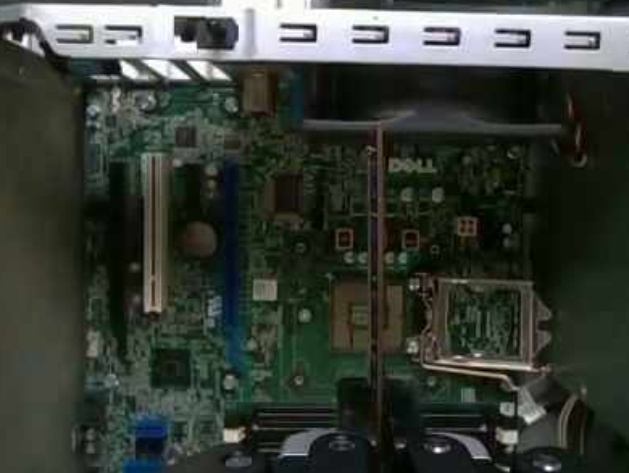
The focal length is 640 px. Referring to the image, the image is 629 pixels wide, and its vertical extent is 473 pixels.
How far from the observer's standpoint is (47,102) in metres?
0.314

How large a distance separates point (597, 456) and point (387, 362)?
138 mm

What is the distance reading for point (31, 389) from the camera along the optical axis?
30.5 cm

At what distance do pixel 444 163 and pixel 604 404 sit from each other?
147mm

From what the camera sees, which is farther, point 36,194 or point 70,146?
point 70,146

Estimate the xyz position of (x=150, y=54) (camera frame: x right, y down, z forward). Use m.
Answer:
(-0.050, -0.056, 0.195)

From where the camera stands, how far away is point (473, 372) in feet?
1.150

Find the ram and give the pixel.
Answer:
[376, 276]

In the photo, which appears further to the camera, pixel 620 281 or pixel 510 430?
pixel 510 430

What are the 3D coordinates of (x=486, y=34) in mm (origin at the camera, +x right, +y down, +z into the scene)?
(53, -62, 193)

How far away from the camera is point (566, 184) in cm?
31.5

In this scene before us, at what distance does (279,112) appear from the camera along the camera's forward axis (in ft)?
1.153

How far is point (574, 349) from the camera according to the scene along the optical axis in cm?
30.6

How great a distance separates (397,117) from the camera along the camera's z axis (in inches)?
8.33

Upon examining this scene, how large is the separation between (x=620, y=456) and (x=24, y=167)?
1.179 feet

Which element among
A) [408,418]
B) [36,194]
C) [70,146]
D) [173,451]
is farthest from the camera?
[173,451]

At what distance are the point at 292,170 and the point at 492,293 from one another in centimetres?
13.1

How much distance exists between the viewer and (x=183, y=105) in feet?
1.154
